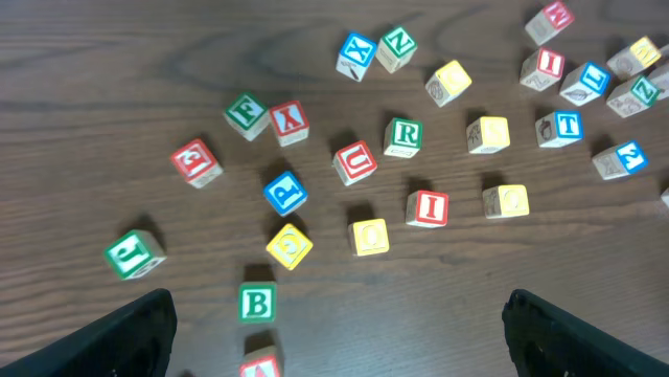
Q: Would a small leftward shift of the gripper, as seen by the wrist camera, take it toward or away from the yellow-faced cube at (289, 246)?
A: Toward
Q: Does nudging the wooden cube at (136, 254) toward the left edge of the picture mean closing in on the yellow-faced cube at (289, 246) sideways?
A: No
